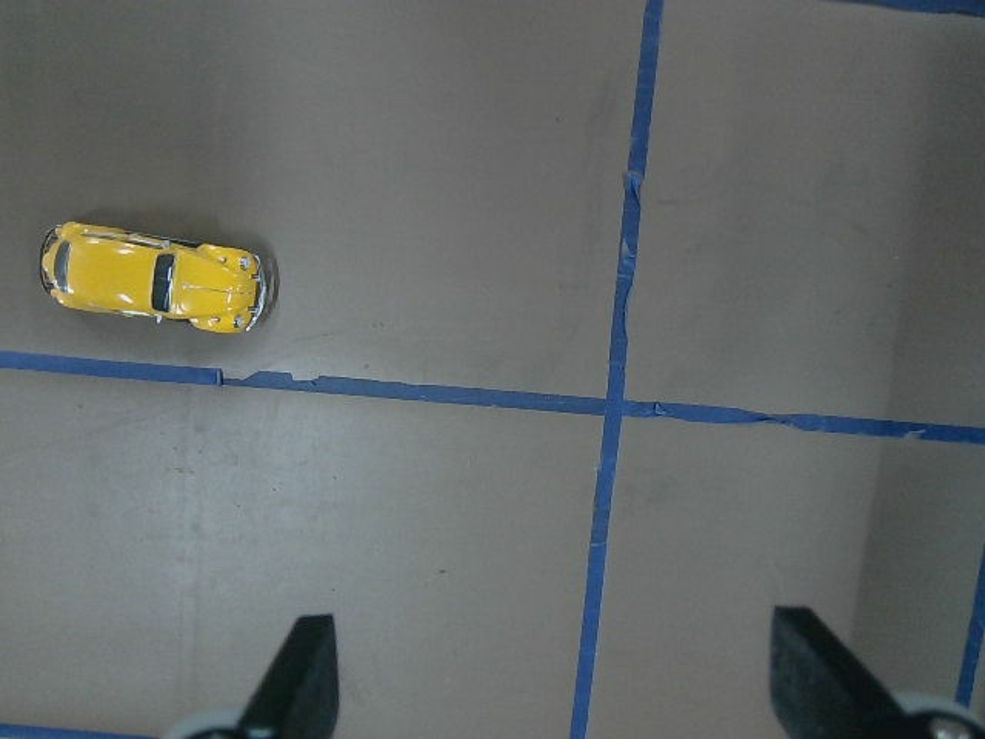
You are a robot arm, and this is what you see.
Let me know whether the car at pixel (97,268) exceeds 3.8 in in width.
No.
How far away from the viewer does the car at pixel (97,268) sit? Measure in inches.
14.8 in.
